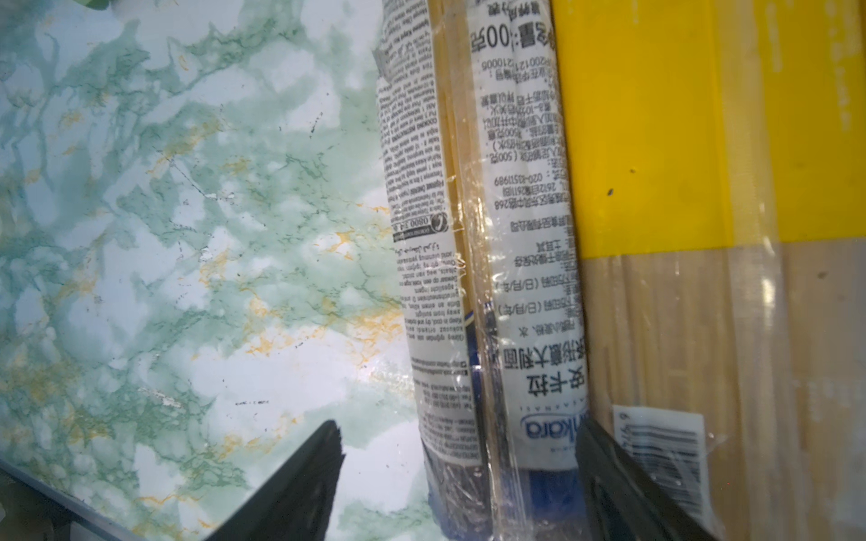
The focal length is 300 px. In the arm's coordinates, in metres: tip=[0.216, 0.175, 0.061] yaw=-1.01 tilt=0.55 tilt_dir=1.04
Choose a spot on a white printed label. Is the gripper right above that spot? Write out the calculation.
White printed label: at (660, 436)
Where the gripper would land: (464, 412)
Gap right in the picture: about 0.063 m
Gap up in the picture: about 0.001 m
Picture right, in the arm's axes = (cos(yaw), sin(yaw)) = (cos(-1.01), sin(-1.01)) = (0.532, -0.847)
Picture up, in the arm's axes = (-sin(yaw), cos(yaw)) = (0.847, 0.532)
Move = gap right * picture right + gap up * picture up = 0.063 * (0.532, -0.847) + 0.001 * (0.847, 0.532) = (0.034, -0.053) m
Goal = tip + move = (0.216, 0.175) + (0.034, -0.053) = (0.250, 0.122) m
Length of the move = sqrt(0.034^2 + (-0.053)^2) = 0.063 m
Lined up (within 0.02 m)? 0.063 >= 0.02, so no
